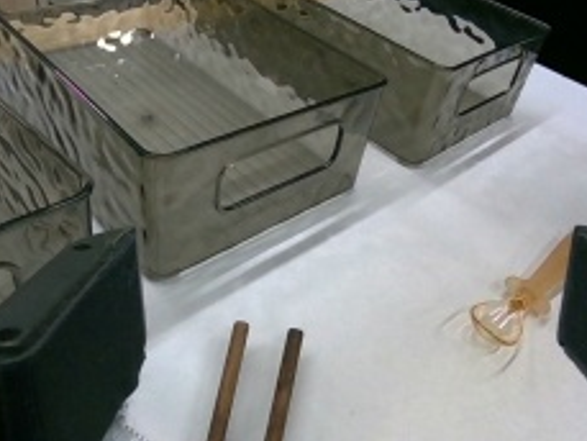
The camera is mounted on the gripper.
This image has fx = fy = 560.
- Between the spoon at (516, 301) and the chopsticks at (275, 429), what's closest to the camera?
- The chopsticks, it seems.
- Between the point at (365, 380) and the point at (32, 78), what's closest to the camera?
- The point at (365, 380), it seems.
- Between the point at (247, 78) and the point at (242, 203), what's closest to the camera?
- The point at (242, 203), it seems.
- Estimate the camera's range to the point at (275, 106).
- Close to 39.0 cm.
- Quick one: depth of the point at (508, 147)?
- Around 42.7 cm.
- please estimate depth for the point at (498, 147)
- Maybe 42.4 cm.
